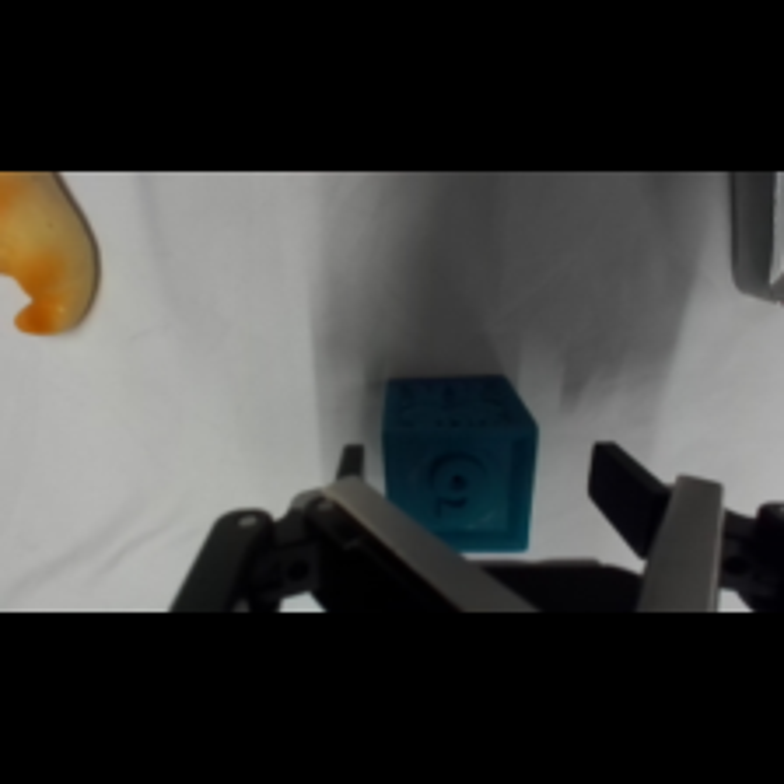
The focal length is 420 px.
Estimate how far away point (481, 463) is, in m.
0.156
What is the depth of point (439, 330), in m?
0.186
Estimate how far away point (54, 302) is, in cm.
17.4
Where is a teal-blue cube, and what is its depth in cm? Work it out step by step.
Position in the image: (460, 453)
Opposite edges: (386, 465), (533, 465)
Span in the image = 533 - 386 = 147 px
Physical span ~ 5.4 cm
Distance = focal length * physical span / span in the image = 420 * 5.4 / 147 = 15.4 cm
